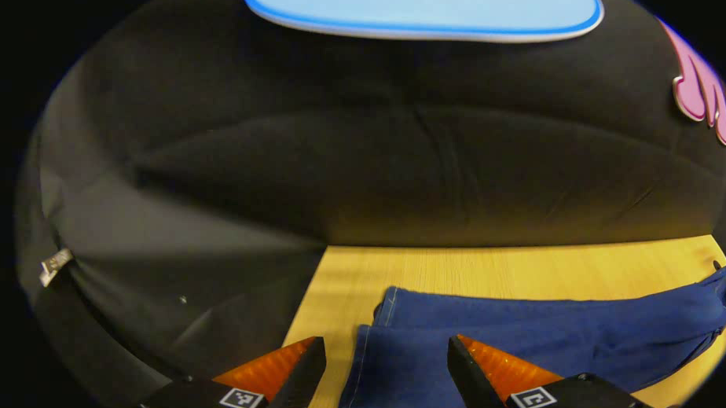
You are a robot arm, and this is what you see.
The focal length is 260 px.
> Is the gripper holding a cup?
No, it isn't.
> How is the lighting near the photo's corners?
The corners are dark, with the top ones close to black.
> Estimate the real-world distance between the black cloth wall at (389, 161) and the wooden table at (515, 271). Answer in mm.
296
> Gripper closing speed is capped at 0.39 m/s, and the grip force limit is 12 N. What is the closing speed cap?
The gripper closing speed is capped at 0.39 m/s.
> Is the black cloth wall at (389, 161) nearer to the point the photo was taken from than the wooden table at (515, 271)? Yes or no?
yes
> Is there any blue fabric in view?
Yes, a dark blue piece of fabric lies on the wooden surface.
